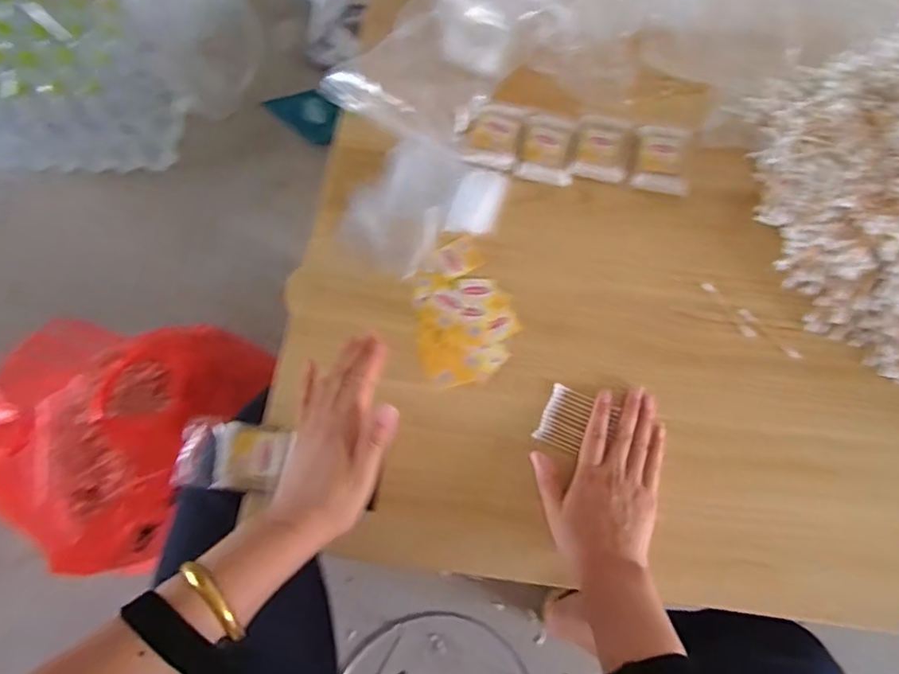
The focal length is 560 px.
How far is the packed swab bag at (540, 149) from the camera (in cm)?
62.6
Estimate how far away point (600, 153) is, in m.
0.626
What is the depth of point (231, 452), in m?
0.529
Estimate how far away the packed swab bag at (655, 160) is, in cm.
62.0
